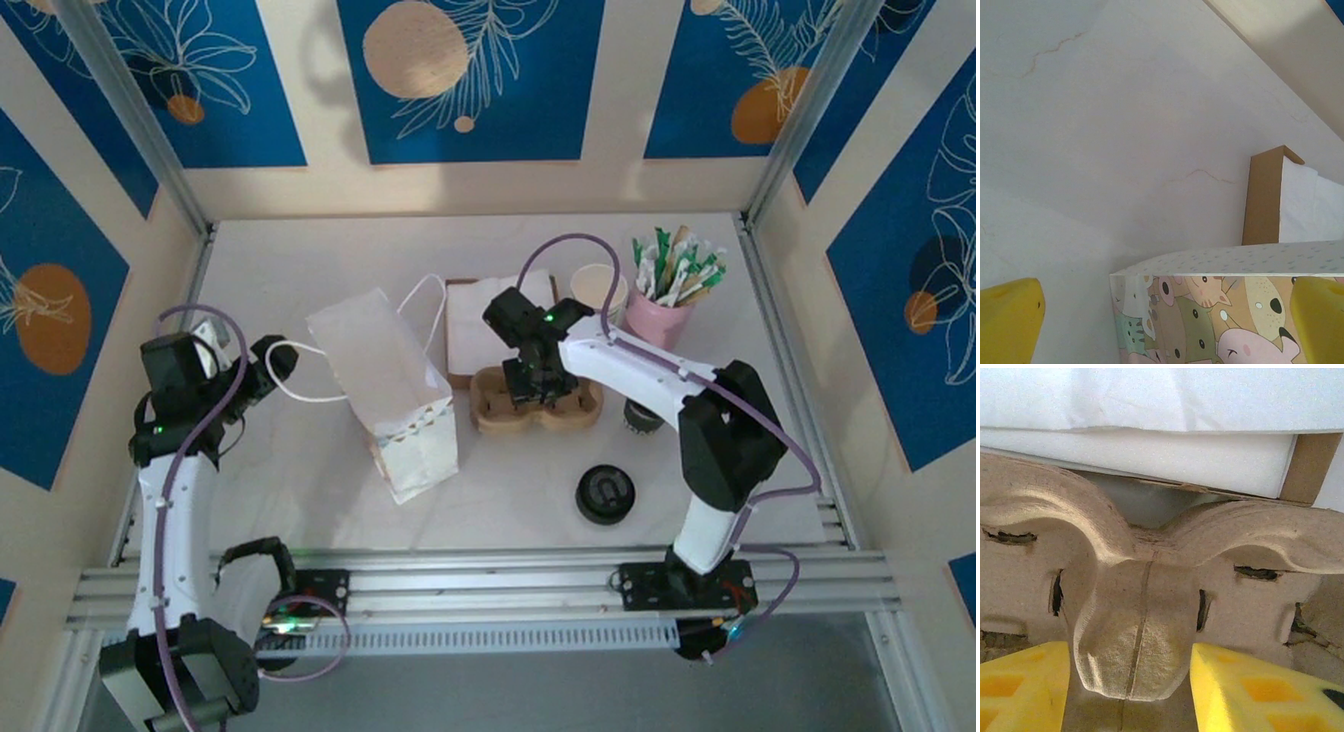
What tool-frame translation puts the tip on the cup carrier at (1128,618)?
0.0 inches left, 0.4 inches up and 0.2 inches forward
